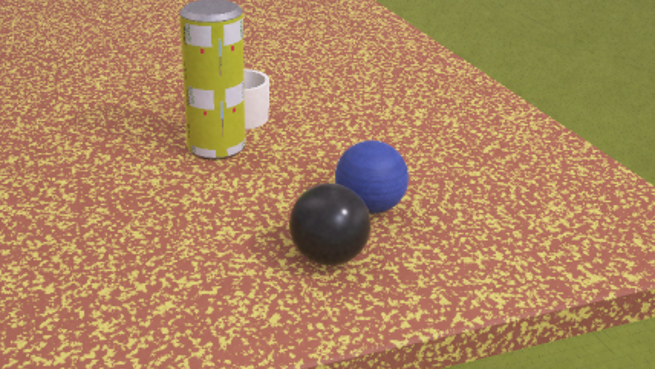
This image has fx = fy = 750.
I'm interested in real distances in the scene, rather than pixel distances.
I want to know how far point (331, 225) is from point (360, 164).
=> 0.078 meters.
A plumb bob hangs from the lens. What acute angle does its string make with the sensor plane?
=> 31°.
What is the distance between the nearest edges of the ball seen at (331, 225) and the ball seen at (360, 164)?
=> 0.018 meters.
